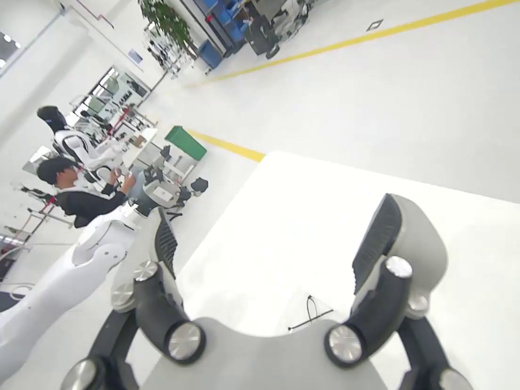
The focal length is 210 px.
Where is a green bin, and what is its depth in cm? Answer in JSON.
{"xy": [185, 143], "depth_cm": 268.8}
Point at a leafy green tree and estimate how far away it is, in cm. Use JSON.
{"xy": [167, 21], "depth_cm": 432.9}
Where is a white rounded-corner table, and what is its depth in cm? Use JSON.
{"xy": [324, 188], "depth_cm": 53.5}
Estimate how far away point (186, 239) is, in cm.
207.2
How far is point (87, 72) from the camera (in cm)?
517.5
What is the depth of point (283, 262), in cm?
49.4
